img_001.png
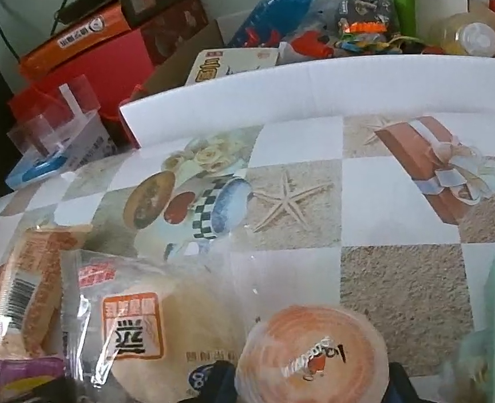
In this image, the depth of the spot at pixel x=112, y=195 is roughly 0.264 meters.
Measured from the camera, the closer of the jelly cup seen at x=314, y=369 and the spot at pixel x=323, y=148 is the jelly cup seen at x=314, y=369.
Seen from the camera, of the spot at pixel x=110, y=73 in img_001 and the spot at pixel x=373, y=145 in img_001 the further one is the spot at pixel x=110, y=73 in img_001.
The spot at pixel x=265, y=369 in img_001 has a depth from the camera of 0.101 meters.
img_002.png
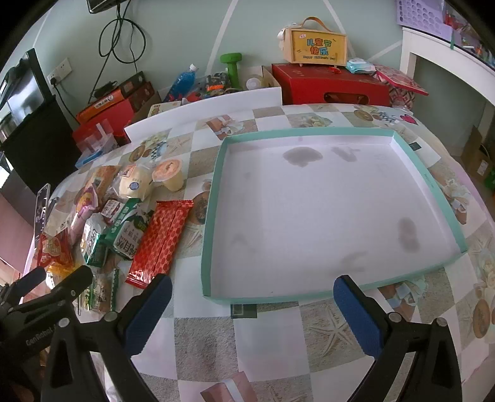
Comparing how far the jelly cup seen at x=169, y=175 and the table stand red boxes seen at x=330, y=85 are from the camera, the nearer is the jelly cup.
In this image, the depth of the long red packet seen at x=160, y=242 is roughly 0.206 meters.
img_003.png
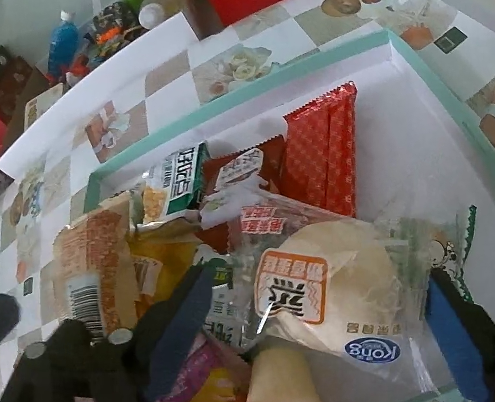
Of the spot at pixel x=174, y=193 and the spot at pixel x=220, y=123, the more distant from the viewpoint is the spot at pixel x=220, y=123.
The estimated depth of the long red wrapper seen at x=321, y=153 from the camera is 0.185 meters.
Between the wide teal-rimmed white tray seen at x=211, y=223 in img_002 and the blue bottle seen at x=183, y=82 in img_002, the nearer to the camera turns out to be the wide teal-rimmed white tray.
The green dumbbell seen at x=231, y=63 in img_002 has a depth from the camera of 0.531 meters.
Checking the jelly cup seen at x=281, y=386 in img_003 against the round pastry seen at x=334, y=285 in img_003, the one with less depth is the round pastry.
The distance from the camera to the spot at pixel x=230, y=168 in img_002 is 0.275 meters.
